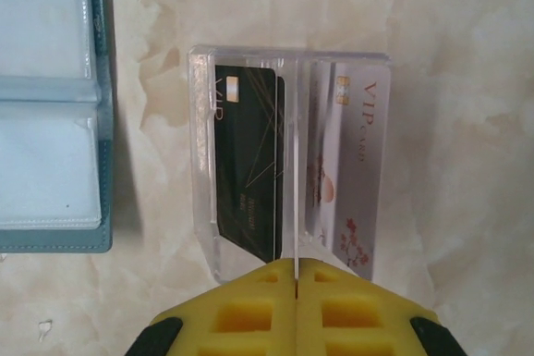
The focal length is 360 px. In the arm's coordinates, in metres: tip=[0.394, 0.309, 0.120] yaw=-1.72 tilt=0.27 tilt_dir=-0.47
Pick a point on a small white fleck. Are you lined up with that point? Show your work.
Small white fleck: at (43, 325)
Spot straight below the gripper: (284, 199)
Error right in the picture ≈ -0.140 m
Error up in the picture ≈ -0.095 m
Picture right, in the arm's axes = (cos(yaw), sin(yaw)) = (cos(-1.72), sin(-1.72)) = (-0.149, -0.989)
Picture up, in the arm's axes = (-sin(yaw), cos(yaw)) = (0.989, -0.149)
Move = error right × picture right + error up × picture up = -0.140 × (-0.149, -0.989) + (-0.095) × (0.989, -0.149) = (-0.073, 0.153) m
New position = tip + move = (0.394, 0.309) + (-0.073, 0.153) = (0.321, 0.462) m
Distance to move = √((-0.073)² + 0.153²) = 0.170 m
Lined up (within 0.02 m)? 0.170 ≥ 0.02, so no
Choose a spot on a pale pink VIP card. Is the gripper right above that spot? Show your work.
Pale pink VIP card: at (349, 94)
Spot straight below the gripper: (284, 199)
Error right in the picture ≈ 0.026 m
Error up in the picture ≈ 0.043 m
Picture right, in the arm's axes = (cos(yaw), sin(yaw)) = (cos(-1.72), sin(-1.72)) = (-0.149, -0.989)
Picture up, in the arm's axes = (-sin(yaw), cos(yaw)) = (0.989, -0.149)
Move = error right × picture right + error up × picture up = 0.026 × (-0.149, -0.989) + 0.043 × (0.989, -0.149) = (0.039, -0.032) m
New position = tip + move = (0.394, 0.309) + (0.039, -0.032) = (0.433, 0.277) m
Distance to move = √(0.039² + (-0.032)²) = 0.050 m
Lined up (within 0.02 m)? 0.050 ≥ 0.02, so no
